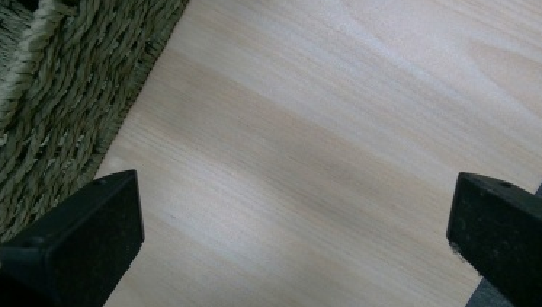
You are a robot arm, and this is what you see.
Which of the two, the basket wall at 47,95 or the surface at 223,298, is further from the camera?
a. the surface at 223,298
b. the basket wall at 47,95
a
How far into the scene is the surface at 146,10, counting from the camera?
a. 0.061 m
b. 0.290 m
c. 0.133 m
c
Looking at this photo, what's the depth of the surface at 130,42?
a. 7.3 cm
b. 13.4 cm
b
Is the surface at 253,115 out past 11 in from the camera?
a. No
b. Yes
a
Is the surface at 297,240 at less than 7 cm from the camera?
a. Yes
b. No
b
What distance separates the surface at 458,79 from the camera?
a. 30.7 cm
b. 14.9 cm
b
